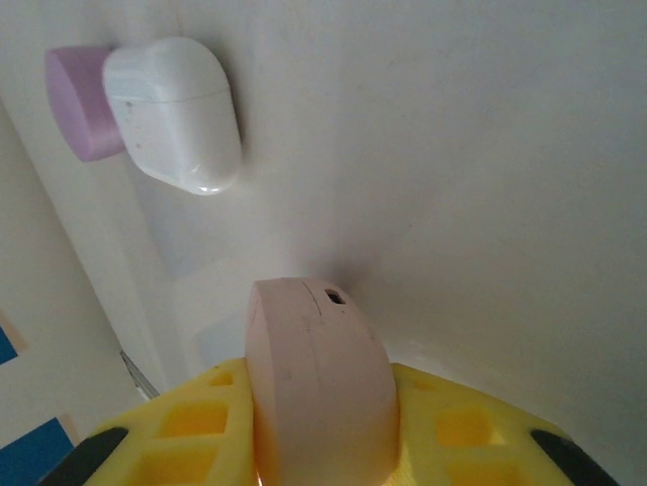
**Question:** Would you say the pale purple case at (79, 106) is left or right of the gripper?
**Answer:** left

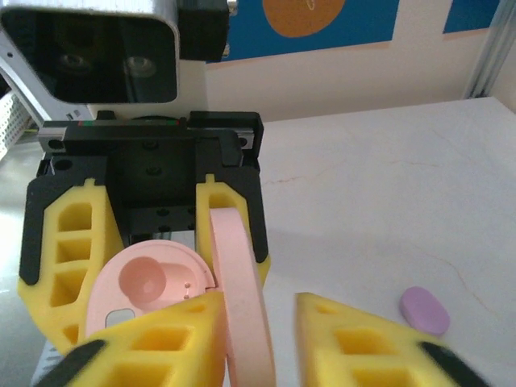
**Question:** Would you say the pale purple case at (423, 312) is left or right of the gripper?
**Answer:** right

